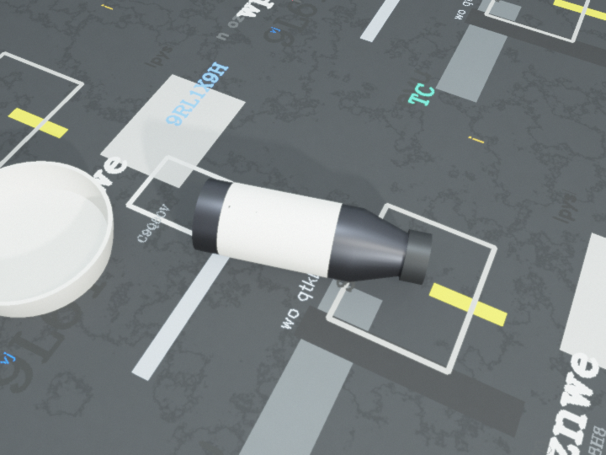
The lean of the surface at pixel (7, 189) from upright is 14°.
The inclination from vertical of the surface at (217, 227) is 40°.
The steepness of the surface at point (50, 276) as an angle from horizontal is 0°.
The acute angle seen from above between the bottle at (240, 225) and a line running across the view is 13°.
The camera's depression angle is 55°.
